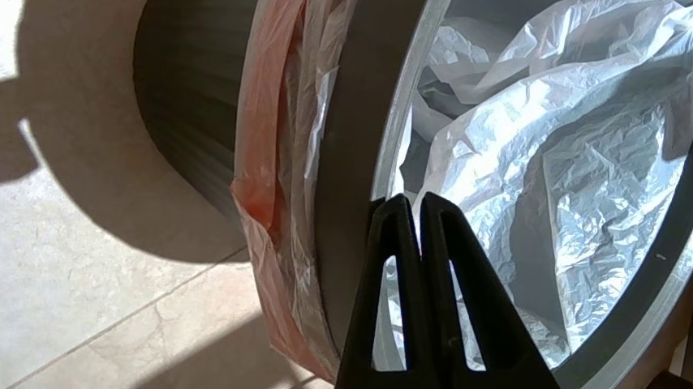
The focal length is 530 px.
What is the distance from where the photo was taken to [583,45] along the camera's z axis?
0.764 feet

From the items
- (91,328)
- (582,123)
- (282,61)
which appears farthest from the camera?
(91,328)

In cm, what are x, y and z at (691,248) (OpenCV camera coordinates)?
(17.9, 2.8, 26.3)

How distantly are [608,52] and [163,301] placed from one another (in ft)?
1.143

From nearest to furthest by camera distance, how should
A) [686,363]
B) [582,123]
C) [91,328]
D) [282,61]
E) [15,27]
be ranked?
[282,61], [582,123], [15,27], [91,328], [686,363]

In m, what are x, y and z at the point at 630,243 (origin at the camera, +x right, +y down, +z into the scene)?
(0.147, 0.025, 0.263)

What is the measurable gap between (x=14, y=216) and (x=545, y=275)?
320mm

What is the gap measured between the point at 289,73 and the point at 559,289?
0.172 m

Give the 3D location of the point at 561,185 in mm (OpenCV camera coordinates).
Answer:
(102, -4, 245)

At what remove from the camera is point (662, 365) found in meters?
1.215

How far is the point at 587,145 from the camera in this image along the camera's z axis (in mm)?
247

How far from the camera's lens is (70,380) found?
0.385 metres

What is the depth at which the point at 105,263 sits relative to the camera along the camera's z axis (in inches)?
14.90

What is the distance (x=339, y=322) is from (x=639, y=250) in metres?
0.200

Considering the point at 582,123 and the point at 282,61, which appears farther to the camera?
the point at 582,123

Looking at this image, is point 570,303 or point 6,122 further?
point 6,122

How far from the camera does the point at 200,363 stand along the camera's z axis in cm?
44.7

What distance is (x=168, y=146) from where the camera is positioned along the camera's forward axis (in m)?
0.351

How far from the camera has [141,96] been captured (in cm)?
35.4

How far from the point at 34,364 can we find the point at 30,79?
196 mm

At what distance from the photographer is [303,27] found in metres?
0.145

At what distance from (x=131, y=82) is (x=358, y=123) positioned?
28.6cm
